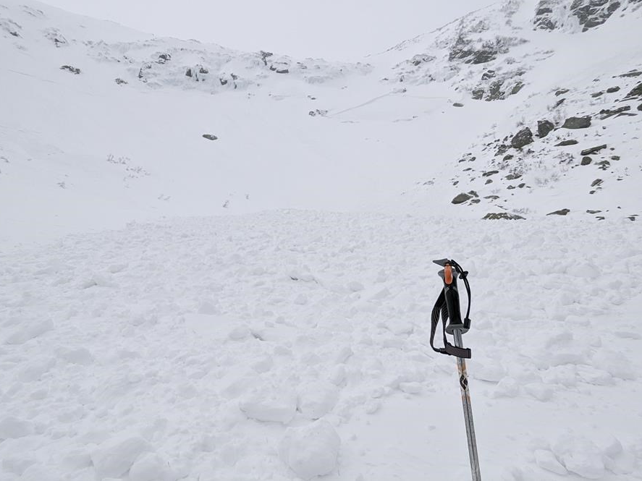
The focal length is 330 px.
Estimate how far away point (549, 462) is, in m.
2.213
